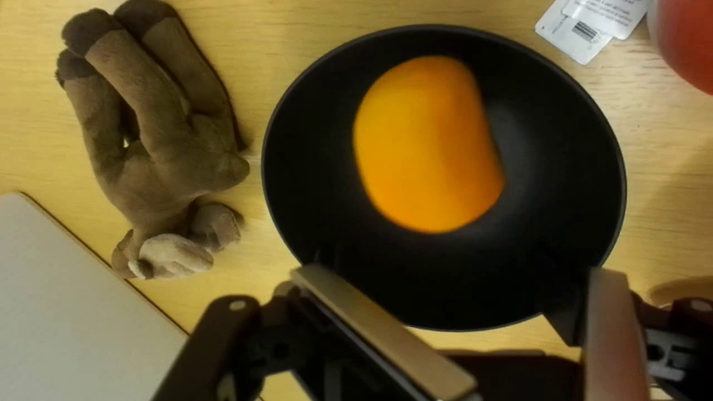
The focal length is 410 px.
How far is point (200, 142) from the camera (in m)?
0.252
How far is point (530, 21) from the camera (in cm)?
19.9
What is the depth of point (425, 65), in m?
0.172
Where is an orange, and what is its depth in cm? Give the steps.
Pixel: (429, 145)
Edges: (399, 64), (447, 231)
Size in the image = √((447 − 399)² + (231 − 64)²) = 174 px
Actual size ≈ 7.4 cm
Distance = focal length × actual size ÷ size in the image = 410 × 7.4 ÷ 174 = 17.4 cm
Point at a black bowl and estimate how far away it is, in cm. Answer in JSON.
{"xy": [562, 223], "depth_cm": 21.2}
